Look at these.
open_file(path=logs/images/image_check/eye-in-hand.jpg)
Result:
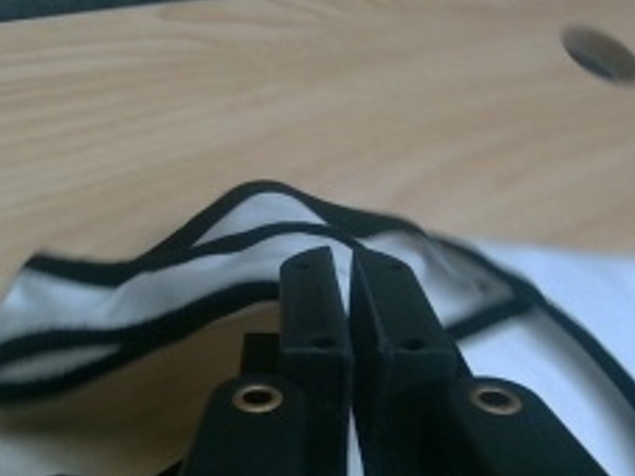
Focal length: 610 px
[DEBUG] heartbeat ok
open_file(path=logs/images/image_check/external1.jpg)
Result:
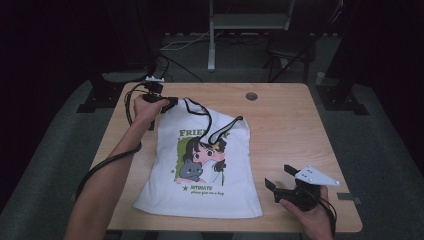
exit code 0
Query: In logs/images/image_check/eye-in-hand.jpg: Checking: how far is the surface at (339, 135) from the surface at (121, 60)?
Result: Close to 3.7in.
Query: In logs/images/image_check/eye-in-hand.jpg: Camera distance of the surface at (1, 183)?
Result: Close to 7.7in.
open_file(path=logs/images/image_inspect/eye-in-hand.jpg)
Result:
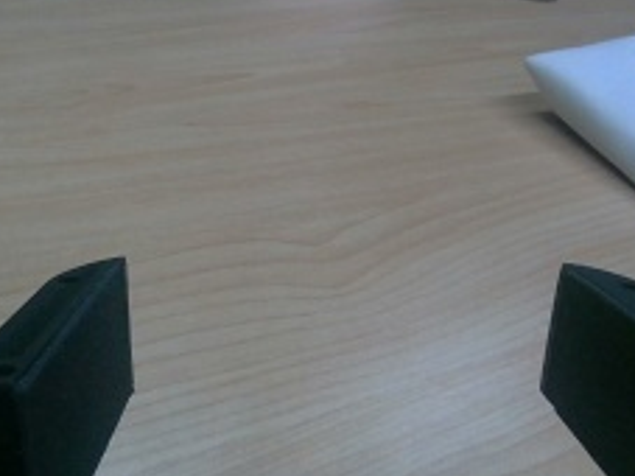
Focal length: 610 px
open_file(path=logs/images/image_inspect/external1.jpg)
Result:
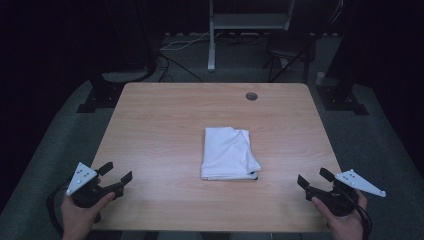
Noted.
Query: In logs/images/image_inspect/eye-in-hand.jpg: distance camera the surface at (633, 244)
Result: The depth is 10.5in.
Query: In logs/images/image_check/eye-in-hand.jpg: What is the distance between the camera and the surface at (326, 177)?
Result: Roughly 9.4in.
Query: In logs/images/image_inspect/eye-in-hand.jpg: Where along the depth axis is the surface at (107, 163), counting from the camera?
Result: Roughly 10.7in.
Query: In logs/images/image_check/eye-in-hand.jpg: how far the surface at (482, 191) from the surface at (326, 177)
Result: approx 2.7in
